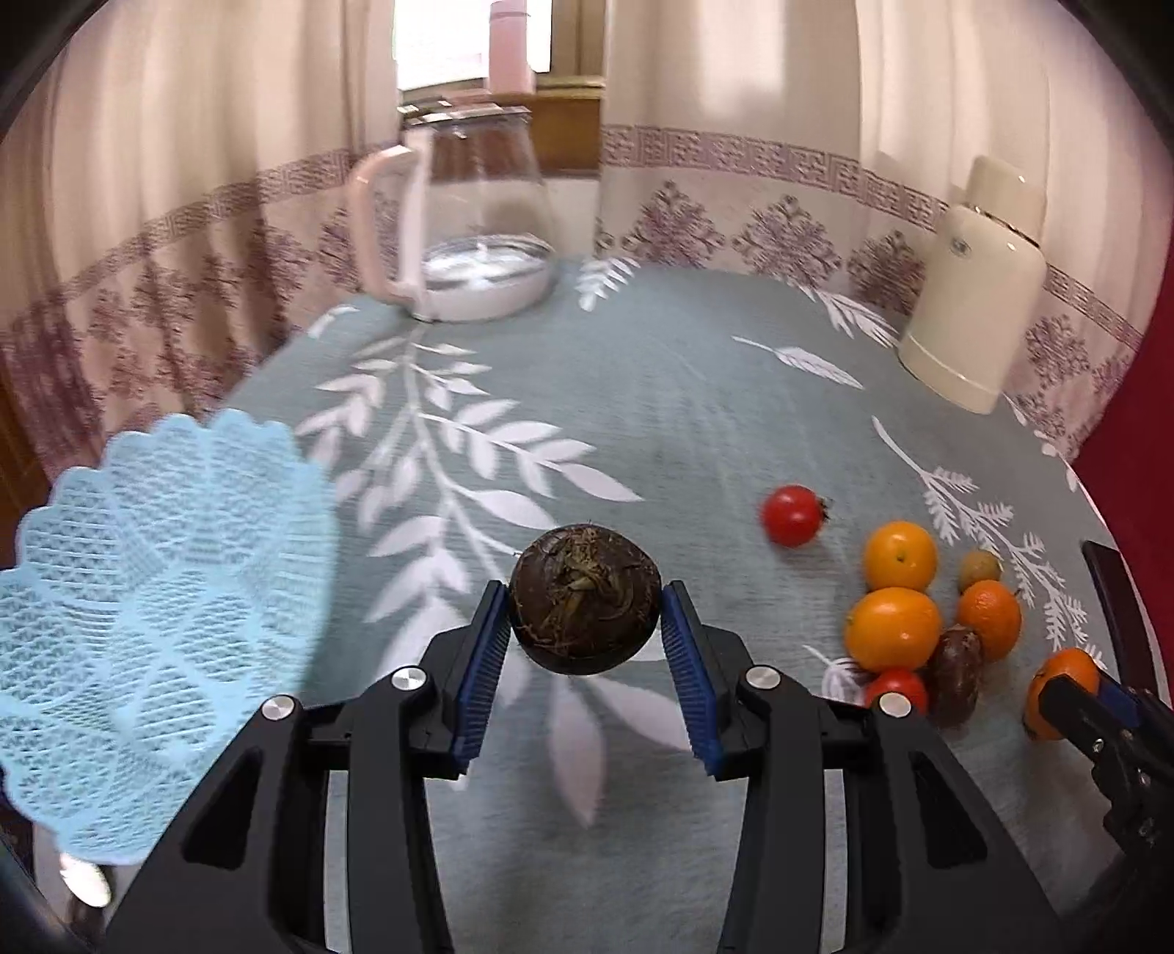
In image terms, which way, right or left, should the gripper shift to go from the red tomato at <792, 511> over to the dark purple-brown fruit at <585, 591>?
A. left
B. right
A
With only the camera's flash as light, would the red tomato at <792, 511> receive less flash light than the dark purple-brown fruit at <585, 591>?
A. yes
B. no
A
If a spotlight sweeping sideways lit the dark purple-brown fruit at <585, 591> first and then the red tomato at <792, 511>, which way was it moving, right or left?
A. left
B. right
B
